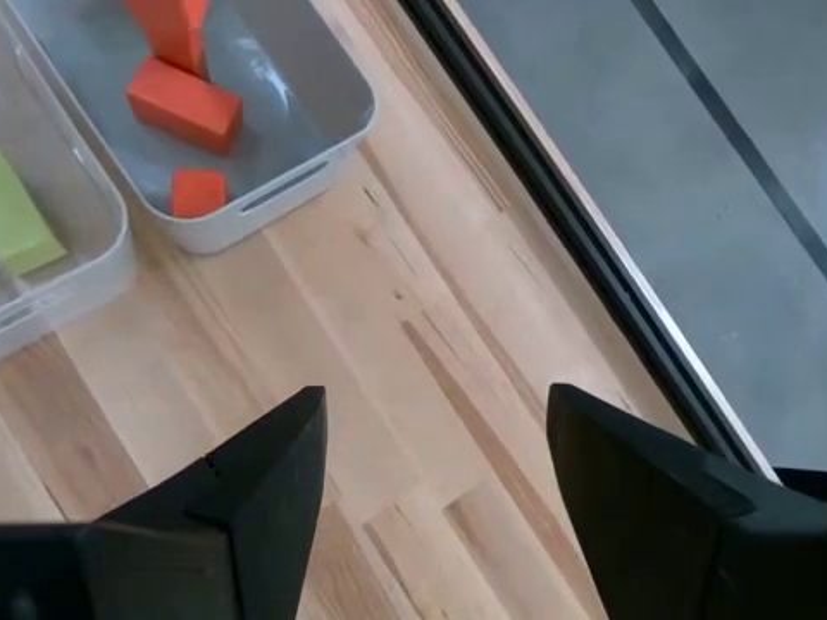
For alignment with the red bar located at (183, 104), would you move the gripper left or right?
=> left
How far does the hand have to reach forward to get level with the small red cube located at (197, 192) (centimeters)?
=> roughly 24.5 cm
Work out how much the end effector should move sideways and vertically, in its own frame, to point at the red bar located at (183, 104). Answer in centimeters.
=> 13.9 cm left; 5.5 cm up
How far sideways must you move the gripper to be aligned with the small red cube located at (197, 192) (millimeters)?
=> 129 mm left
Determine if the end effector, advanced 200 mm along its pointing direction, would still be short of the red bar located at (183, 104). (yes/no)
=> yes
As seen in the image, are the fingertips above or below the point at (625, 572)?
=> above
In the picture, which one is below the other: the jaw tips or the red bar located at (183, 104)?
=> the jaw tips
